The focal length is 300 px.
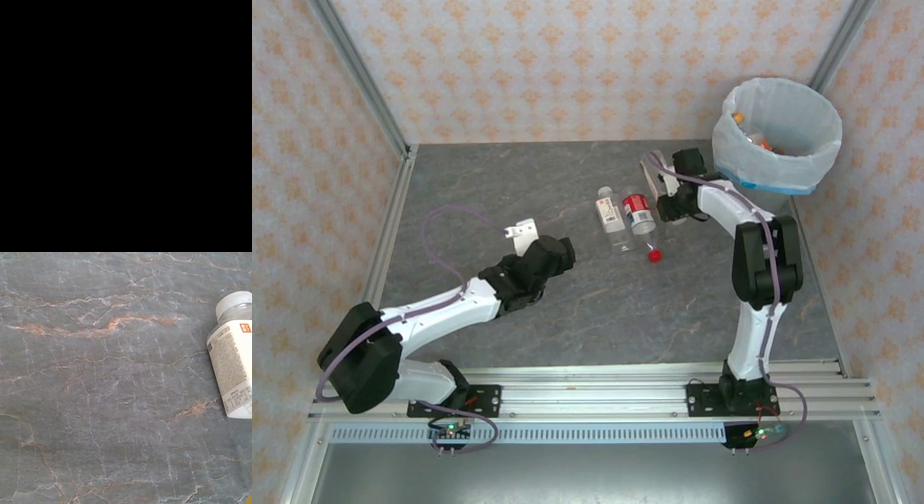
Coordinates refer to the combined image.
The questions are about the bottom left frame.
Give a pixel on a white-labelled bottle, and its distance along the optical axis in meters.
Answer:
(250,367), 0.269 meters

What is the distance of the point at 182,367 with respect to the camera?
302 millimetres

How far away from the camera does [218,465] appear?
0.264 metres

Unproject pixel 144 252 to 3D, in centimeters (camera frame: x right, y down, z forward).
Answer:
(2.1, -14.8, 36.4)

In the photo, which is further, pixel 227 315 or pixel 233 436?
pixel 227 315

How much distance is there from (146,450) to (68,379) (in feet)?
0.287

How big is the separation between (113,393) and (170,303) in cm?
13.7

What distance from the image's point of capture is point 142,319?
31.1 centimetres

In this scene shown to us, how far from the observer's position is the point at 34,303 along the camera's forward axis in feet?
0.884

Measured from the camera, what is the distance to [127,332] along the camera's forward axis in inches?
11.65

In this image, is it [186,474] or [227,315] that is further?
[227,315]

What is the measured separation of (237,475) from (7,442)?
0.198 meters

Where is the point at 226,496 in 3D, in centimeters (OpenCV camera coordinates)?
(8.3, 10.0, 25.3)

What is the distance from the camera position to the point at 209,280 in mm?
385

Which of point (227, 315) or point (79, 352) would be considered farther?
point (227, 315)

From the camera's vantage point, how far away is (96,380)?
25.7 centimetres

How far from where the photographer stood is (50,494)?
19.9 cm

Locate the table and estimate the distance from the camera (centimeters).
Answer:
(42, 405), 22.7 centimeters

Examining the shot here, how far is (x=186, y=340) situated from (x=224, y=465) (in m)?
0.130
